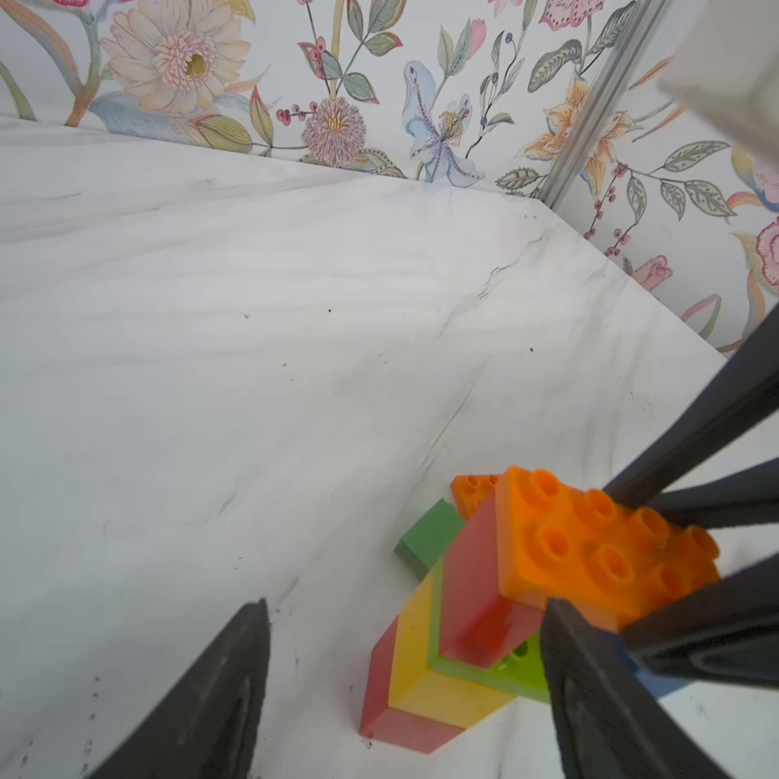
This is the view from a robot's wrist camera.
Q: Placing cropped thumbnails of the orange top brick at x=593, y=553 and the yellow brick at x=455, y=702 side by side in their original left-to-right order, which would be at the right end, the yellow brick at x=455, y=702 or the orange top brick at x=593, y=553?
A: The orange top brick
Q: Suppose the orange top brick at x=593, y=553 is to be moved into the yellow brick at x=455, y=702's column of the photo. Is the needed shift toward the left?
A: Yes
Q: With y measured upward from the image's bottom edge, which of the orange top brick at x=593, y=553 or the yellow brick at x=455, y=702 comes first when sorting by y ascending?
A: The yellow brick
